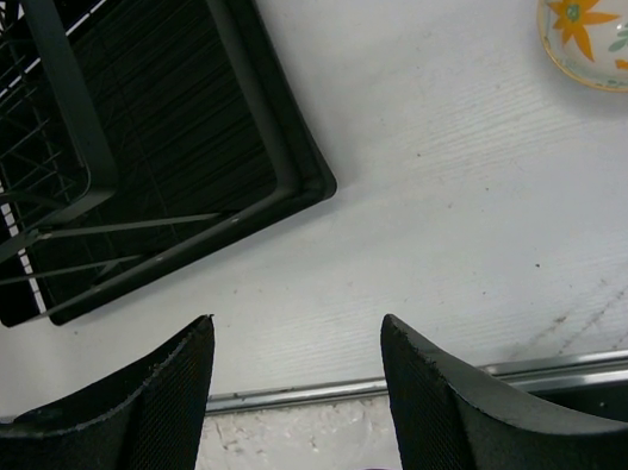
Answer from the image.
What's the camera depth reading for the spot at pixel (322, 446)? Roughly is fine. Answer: Roughly 48 cm from the viewpoint.
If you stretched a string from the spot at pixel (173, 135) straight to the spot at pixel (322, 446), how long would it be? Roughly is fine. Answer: Estimated: 37 cm.
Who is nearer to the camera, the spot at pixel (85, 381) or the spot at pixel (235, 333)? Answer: That's the spot at pixel (235, 333).
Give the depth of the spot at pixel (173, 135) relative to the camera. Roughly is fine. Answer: 51 cm or so.
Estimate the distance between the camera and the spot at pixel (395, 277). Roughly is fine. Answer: Roughly 44 cm.
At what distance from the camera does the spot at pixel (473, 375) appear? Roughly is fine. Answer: Roughly 9 cm.
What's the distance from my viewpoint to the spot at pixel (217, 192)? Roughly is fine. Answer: The camera is 49 cm from the spot at pixel (217, 192).
